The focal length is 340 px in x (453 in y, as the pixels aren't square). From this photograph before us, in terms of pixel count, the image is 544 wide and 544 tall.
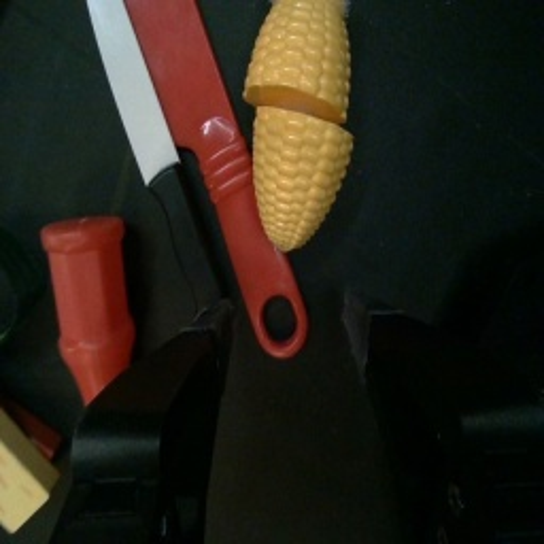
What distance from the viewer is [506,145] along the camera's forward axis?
0.151 metres

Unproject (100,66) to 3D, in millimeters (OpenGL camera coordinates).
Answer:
(-73, 66, -140)

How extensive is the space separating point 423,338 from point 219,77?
10.8cm

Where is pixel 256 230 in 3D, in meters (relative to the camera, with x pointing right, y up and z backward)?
(-0.007, 0.014, -0.149)

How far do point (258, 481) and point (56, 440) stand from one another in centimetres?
10.3

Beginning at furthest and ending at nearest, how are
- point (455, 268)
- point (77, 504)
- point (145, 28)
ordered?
point (455, 268)
point (145, 28)
point (77, 504)

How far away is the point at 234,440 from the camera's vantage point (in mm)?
174

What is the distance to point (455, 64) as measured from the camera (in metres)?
0.145

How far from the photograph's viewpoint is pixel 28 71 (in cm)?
14.1

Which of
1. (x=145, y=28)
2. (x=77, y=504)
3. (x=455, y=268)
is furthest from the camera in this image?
(x=455, y=268)

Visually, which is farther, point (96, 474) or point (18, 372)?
point (18, 372)

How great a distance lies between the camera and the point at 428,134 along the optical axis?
0.492 ft

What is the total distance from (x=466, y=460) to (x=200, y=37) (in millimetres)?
140

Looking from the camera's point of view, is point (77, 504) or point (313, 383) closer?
point (77, 504)

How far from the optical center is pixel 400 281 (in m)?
0.161

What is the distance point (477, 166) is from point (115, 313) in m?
0.168

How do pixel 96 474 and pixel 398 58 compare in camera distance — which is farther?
pixel 398 58

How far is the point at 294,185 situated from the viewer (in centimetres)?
11.7

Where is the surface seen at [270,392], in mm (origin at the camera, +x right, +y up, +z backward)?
(0, -45, -169)

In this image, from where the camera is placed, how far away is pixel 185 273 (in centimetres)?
15.3

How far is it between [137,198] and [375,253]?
111 millimetres

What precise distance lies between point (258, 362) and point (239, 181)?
67 mm

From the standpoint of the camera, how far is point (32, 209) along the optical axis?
0.493ft
